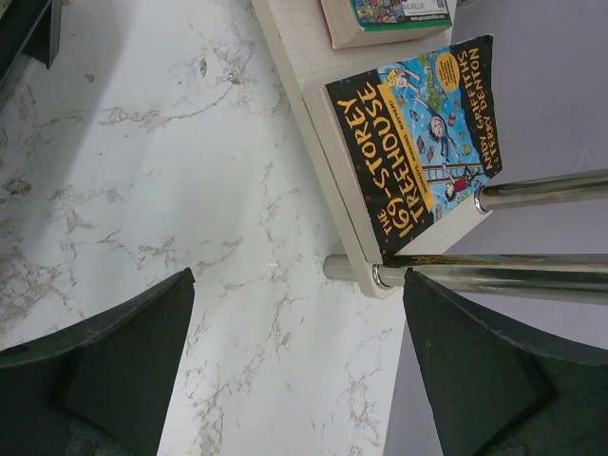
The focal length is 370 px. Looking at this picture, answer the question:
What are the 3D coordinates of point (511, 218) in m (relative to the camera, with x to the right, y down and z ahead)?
(0.215, -0.010, 0.378)

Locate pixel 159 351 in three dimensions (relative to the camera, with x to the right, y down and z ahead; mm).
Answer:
(-44, 38, 114)

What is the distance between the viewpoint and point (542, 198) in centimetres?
30.5

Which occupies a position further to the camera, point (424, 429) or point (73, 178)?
point (424, 429)

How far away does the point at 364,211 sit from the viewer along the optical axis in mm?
257

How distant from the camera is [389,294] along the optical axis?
0.963ft

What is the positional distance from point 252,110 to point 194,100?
4.9 centimetres

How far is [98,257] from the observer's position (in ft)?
0.778

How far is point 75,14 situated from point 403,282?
0.285 metres

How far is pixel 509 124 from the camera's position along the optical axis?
44.0 centimetres

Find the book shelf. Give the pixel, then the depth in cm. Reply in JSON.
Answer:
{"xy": [301, 113], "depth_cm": 26.3}

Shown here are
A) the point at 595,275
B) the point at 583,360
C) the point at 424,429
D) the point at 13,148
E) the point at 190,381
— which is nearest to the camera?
the point at 583,360

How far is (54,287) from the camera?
0.731 ft

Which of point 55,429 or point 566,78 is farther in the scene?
point 566,78

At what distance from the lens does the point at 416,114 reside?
28.6 cm

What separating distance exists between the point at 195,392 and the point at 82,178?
0.167m

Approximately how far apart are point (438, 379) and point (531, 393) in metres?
0.048

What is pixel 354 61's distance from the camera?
28.4 cm
